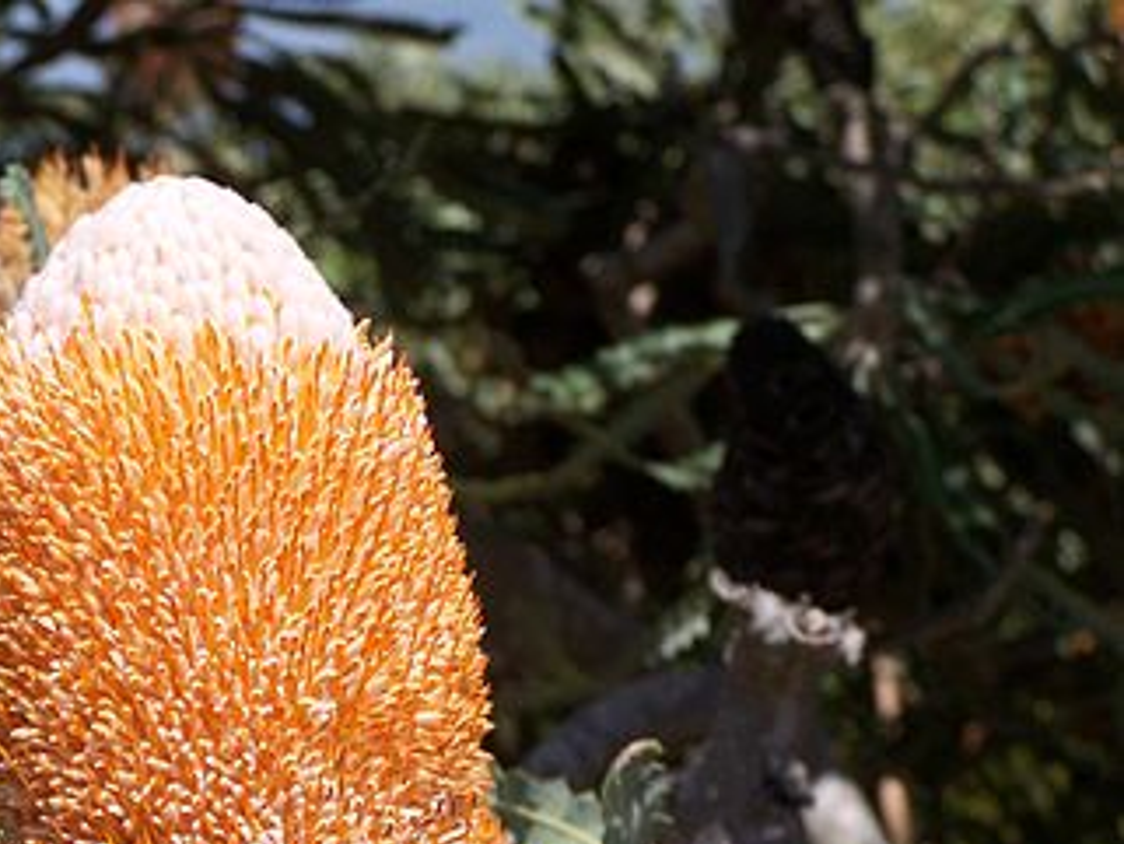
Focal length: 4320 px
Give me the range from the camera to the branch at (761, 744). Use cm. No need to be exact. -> 85 centimetres
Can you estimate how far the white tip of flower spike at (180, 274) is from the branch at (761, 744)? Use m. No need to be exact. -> 0.27 metres
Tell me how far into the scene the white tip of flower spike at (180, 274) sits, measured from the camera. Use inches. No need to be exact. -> 24 inches
